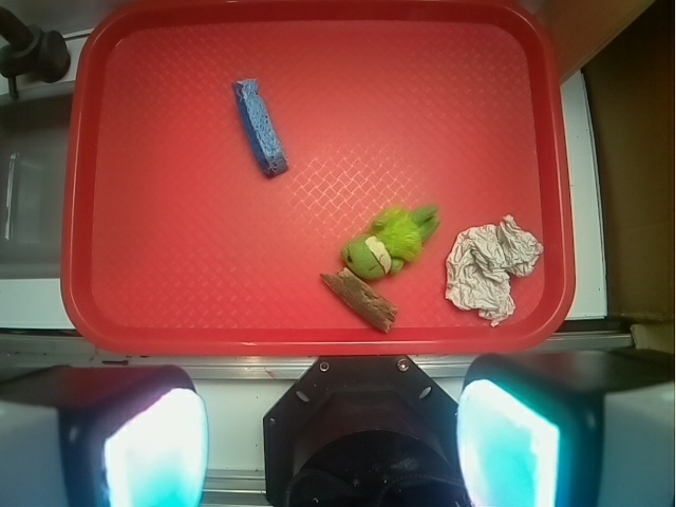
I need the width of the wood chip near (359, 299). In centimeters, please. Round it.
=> ~2 centimeters.
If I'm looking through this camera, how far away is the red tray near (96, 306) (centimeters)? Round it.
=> ~28 centimeters.
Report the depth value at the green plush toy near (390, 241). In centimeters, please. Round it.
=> ~25 centimeters.
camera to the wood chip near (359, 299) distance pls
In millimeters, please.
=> ~266 millimeters.
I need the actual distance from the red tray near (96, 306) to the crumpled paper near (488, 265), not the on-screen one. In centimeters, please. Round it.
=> ~32 centimeters.
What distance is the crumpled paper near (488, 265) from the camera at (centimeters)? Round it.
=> ~27 centimeters.
